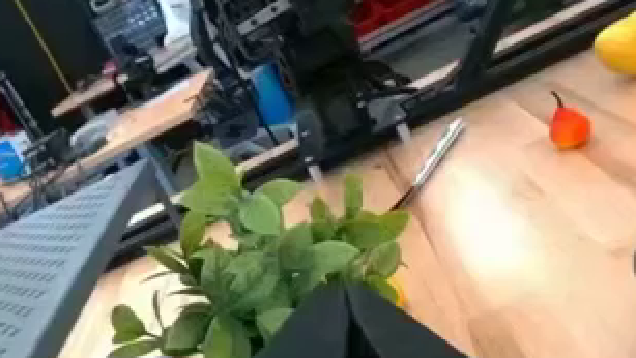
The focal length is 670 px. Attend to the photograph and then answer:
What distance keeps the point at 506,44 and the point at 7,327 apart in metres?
0.67

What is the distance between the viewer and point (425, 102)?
74.9 centimetres

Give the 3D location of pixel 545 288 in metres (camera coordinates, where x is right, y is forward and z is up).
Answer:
(0.135, 0.403, -0.066)

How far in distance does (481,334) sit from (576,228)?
0.355 ft

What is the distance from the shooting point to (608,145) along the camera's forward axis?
52.8 centimetres

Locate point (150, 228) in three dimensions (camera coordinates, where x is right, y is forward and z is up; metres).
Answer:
(-0.207, 0.819, -0.062)

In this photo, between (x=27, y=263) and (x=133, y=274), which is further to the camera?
(x=133, y=274)

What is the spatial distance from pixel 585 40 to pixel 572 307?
0.45 metres

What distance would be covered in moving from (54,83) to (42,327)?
419.9 cm

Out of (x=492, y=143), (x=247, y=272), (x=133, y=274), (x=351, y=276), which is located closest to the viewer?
(x=247, y=272)

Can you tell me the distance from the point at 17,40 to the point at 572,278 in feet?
14.00

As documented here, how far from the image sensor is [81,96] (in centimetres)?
388.6

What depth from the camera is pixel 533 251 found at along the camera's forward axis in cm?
44.4

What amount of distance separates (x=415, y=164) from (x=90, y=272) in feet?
1.32

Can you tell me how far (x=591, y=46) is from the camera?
0.74 metres

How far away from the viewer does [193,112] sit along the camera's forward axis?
78.87 inches

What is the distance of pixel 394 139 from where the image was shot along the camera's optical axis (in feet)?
2.45

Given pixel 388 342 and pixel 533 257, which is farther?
pixel 533 257

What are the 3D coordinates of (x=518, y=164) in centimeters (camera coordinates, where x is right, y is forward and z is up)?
(16.6, 56.5, 1.1)

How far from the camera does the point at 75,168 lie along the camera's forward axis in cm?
206.4

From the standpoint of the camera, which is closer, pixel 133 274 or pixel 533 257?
pixel 533 257

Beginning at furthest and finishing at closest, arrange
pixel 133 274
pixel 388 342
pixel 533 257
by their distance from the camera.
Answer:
pixel 133 274
pixel 533 257
pixel 388 342

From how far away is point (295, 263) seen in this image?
0.28 m
